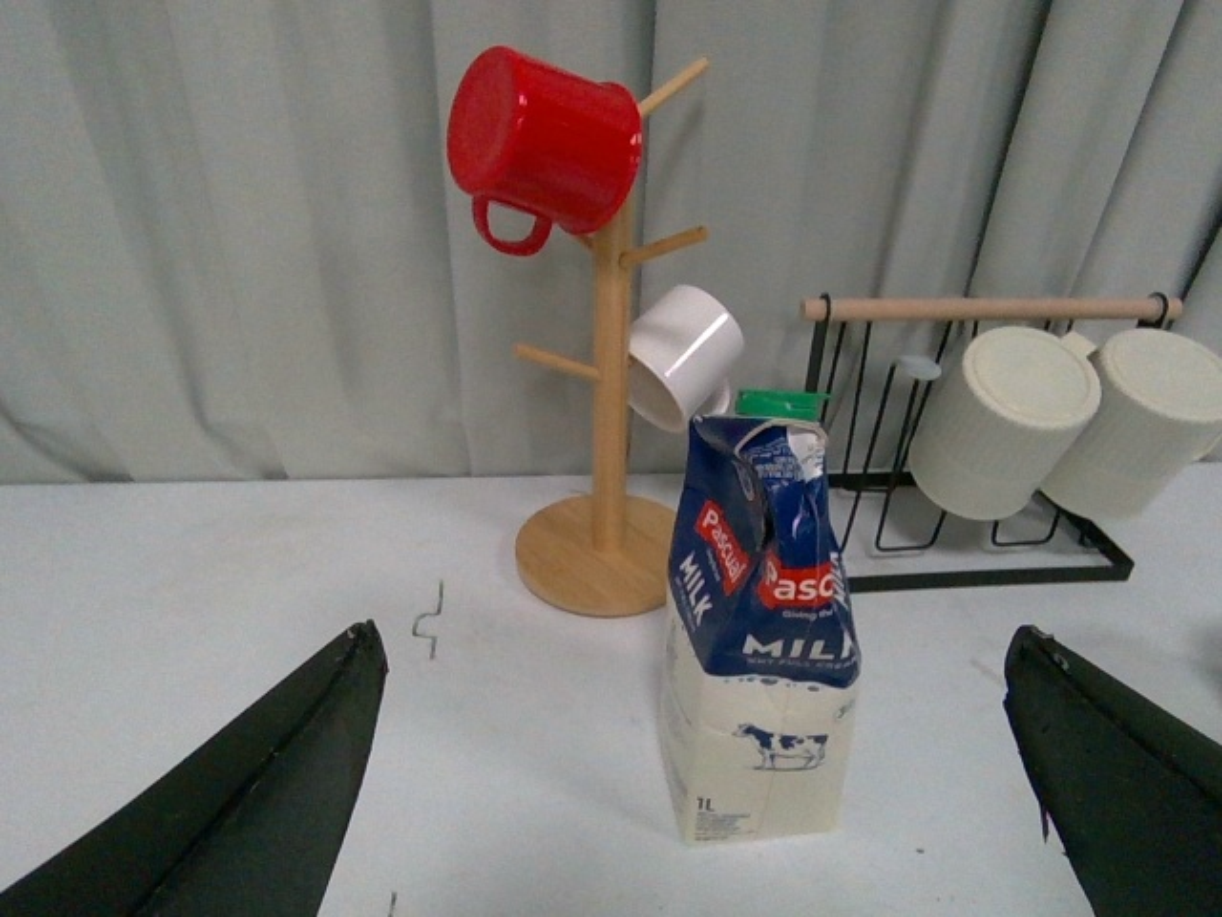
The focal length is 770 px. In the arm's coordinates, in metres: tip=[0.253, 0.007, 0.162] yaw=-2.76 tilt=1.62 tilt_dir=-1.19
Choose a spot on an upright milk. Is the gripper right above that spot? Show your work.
Upright milk: pixel (758, 629)
Going straight down, the gripper lands: below the picture
Gap right in the picture ≈ 0.050 m
Gap up in the picture ≈ 0.145 m
Picture right, in the arm's axes = (cos(yaw), sin(yaw)) = (cos(-2.76), sin(-2.76)) = (-0.928, -0.372)
Picture up, in the arm's axes = (-sin(yaw), cos(yaw)) = (0.372, -0.928)
Move = gap right × picture right + gap up × picture up = 0.050 × (-0.928, -0.372) + 0.145 × (0.372, -0.928) = (0.008, -0.153) m
New position = tip + move = (0.253, 0.007) + (0.008, -0.153) = (0.261, -0.146) m
Length of the move = √(0.008² + (-0.153)²) = 0.153 m
Lined up (within 0.02 m)? 0.153 ≥ 0.02, so no
